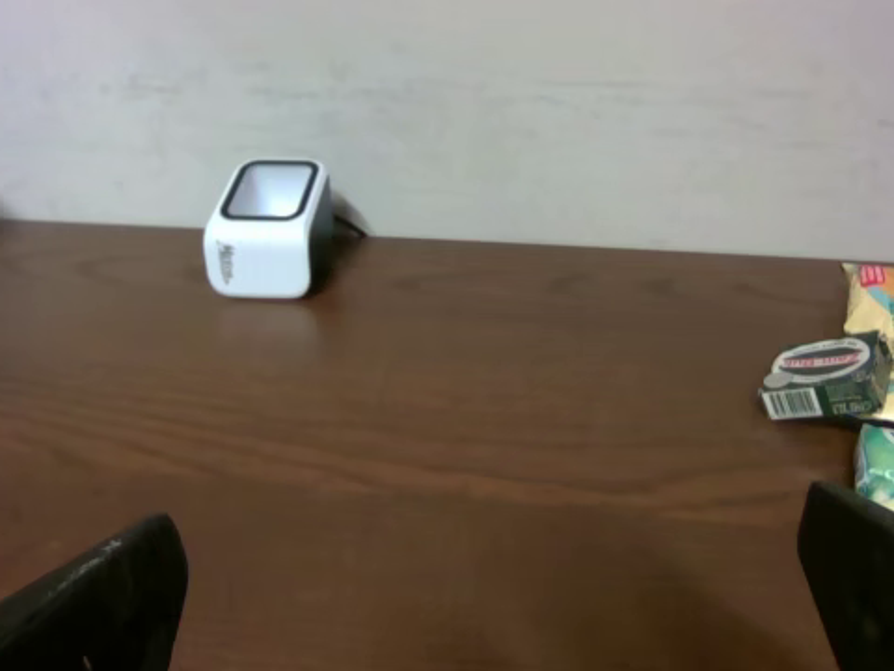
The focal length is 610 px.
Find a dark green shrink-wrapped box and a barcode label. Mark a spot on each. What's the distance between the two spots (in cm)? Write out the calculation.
Dark green shrink-wrapped box: at (826, 381), depth ≈ 34.5 cm
Barcode label: at (792, 403), depth ≈ 36.1 cm
Gap across the image ≈ 1.8 cm
Depth gap = 36.1 - 34.5 = 1.6 cm
Total distance = √(gap across the image² + depth gap²) = √(1.8² + 1.6²) = 2.4 cm
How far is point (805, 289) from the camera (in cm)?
51.7
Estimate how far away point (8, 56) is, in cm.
57.2
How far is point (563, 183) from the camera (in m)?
0.564
